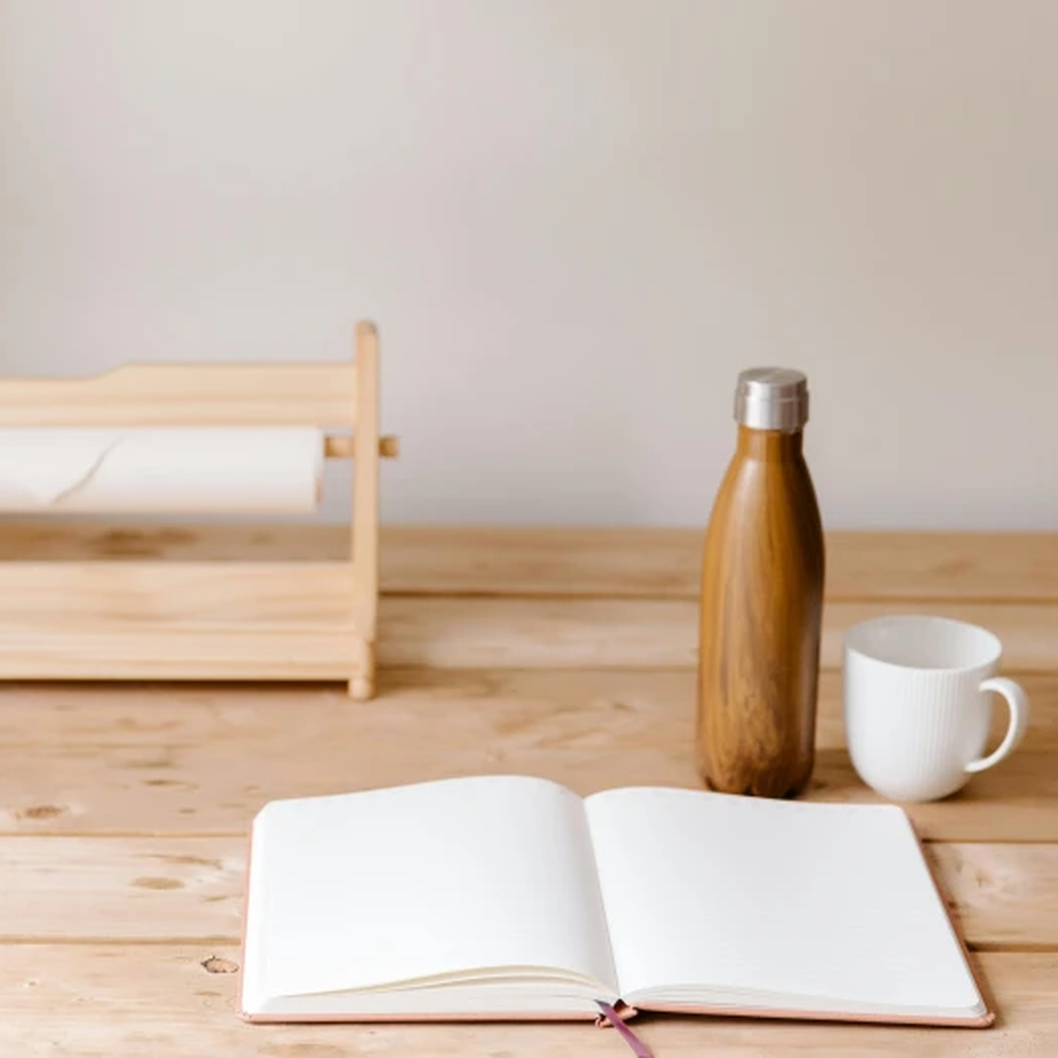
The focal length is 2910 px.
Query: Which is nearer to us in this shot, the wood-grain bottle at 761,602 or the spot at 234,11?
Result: wood-grain bottle at 761,602
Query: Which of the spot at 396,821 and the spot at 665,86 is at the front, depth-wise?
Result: spot at 396,821
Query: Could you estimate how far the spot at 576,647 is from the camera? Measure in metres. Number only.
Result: 1.8
